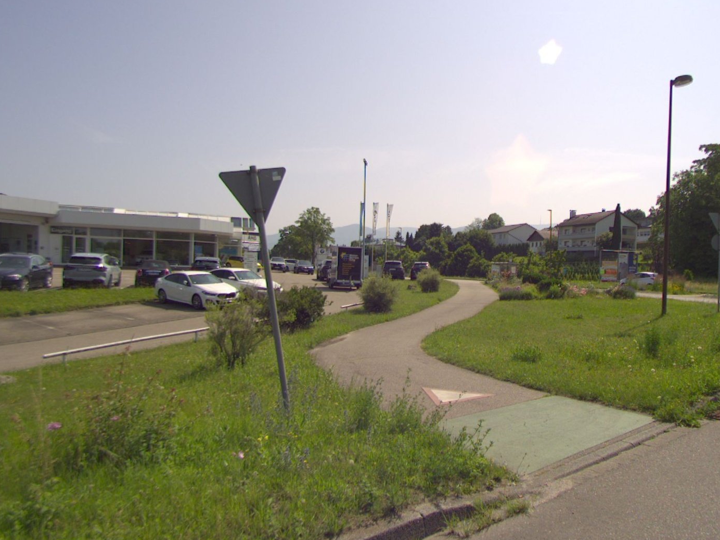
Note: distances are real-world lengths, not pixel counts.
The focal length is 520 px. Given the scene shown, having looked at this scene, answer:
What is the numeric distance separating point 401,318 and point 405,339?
5.14m

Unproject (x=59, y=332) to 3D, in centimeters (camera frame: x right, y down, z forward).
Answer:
(-920, 185, 1684)

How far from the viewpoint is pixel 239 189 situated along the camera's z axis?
474 cm

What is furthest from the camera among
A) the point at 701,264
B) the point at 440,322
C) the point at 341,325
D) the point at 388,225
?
the point at 701,264

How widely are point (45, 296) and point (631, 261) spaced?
64.2m

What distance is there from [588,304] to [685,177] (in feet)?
225

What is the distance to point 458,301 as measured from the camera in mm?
23708

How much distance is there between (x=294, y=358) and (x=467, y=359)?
319 cm

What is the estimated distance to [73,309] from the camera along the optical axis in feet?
70.7

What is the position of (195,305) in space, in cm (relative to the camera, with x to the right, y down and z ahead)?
(-669, 142, 2201)

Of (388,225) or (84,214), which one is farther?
(388,225)

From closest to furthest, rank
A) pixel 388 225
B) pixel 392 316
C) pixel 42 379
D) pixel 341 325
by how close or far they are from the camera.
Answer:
pixel 42 379, pixel 341 325, pixel 392 316, pixel 388 225

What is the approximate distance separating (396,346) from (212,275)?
1392 cm

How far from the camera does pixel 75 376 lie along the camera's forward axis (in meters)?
10.5

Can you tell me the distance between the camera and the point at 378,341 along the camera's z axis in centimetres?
1301

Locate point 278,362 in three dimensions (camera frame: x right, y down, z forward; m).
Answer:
(-1.35, 1.49, 8.79)

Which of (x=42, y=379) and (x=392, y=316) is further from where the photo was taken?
(x=392, y=316)

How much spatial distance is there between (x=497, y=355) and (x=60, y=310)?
1846 centimetres

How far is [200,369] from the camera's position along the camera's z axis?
988 centimetres

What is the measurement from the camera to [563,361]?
8.09 m

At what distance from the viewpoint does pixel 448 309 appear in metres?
20.5

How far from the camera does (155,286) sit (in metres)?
24.1
